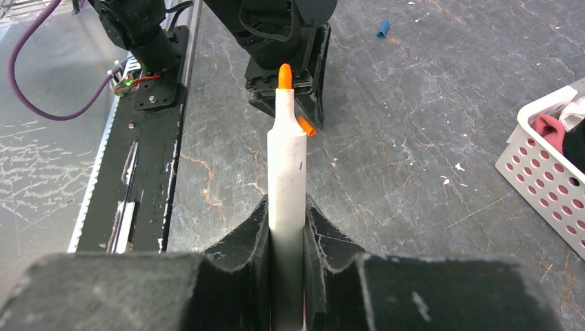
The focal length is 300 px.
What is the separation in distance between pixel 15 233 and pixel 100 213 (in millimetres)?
122

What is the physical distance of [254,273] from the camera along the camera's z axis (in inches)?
2.39

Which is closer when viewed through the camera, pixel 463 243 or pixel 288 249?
pixel 288 249

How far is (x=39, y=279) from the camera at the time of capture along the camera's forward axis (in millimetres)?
33

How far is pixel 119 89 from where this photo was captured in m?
0.484

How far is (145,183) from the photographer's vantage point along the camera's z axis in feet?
1.315

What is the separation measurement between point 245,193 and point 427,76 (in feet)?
0.968

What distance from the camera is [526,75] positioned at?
1.263 feet

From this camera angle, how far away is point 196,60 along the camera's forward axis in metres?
0.513

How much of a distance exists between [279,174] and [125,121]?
1.485ft

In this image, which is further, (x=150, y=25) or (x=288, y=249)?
(x=150, y=25)

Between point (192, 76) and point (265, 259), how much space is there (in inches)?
18.58

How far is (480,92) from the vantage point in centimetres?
38.3

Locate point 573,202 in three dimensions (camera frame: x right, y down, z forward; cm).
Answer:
(24.0, 3.1, 25.2)

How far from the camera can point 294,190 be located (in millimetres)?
96

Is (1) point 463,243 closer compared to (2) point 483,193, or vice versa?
(1) point 463,243

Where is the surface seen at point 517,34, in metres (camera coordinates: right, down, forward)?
(0.323, -0.188, 0.420)
